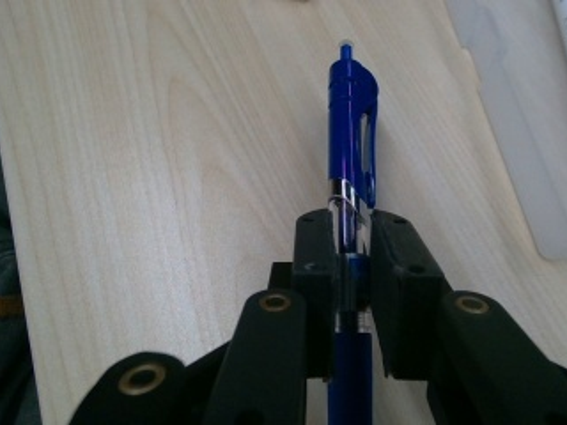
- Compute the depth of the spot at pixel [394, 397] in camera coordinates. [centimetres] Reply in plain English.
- 11.0 cm or so.
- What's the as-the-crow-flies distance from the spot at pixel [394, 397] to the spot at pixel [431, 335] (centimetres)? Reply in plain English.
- Close to 5.4 cm.
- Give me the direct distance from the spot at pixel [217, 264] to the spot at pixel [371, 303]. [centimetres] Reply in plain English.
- Close to 6.1 cm.
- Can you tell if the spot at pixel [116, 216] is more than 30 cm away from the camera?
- no
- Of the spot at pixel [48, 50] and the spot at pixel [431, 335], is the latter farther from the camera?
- no
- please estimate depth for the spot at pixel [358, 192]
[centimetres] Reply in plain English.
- The depth is 9.2 cm.
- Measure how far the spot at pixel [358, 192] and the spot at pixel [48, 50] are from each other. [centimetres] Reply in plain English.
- Somewhere around 15.1 cm.
